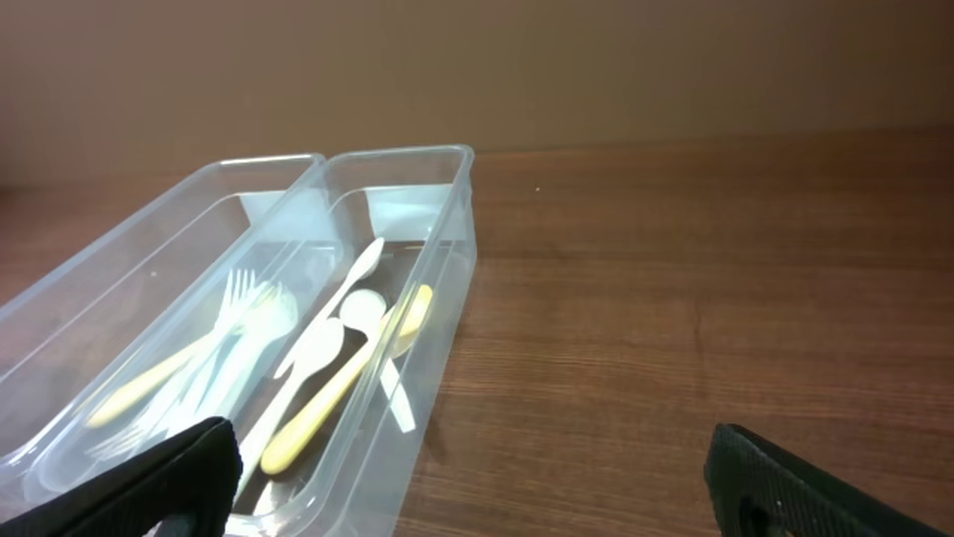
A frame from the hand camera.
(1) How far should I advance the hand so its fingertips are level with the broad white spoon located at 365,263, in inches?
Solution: approx. 12.8 inches
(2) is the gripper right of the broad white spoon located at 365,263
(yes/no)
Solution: yes
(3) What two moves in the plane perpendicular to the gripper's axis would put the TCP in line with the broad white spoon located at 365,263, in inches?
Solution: left: 3.9 inches; down: 4.2 inches
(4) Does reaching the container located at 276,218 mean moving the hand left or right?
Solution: left
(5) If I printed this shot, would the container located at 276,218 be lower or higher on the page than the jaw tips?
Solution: higher
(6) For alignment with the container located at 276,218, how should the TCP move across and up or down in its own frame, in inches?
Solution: left: 6.3 inches; down: 2.2 inches
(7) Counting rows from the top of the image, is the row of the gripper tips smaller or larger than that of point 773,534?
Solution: smaller
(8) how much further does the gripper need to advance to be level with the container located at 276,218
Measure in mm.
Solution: approx. 297 millimetres
